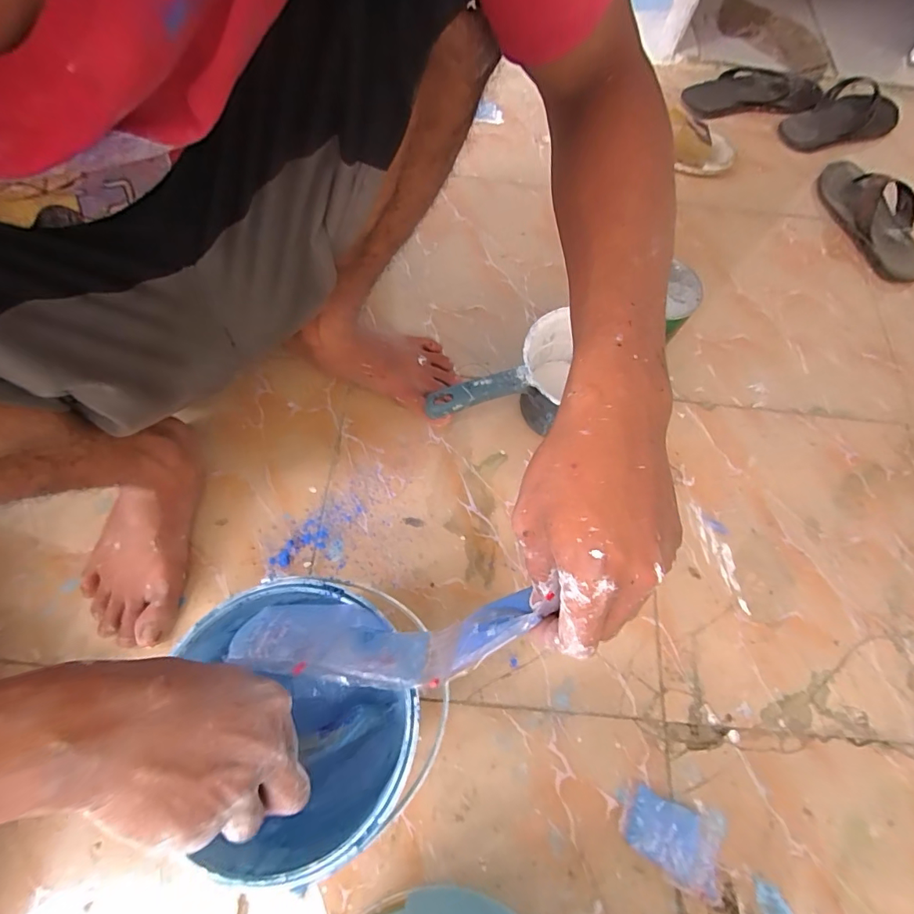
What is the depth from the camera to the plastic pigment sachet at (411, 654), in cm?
30.4
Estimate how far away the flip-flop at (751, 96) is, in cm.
92.7
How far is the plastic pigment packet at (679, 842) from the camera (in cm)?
44.2
